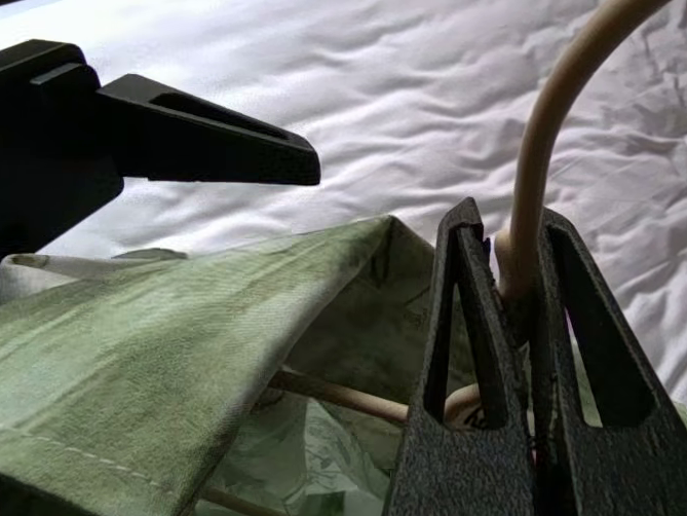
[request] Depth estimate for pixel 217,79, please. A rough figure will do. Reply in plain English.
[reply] 69 cm, roughly.
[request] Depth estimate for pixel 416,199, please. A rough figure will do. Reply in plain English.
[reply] 63 cm, roughly.
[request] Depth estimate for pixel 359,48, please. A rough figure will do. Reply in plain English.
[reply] 71 cm, roughly.
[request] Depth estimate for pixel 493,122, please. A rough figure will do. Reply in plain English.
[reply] 67 cm, roughly.
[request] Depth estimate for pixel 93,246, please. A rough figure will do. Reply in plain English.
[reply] 62 cm, roughly.
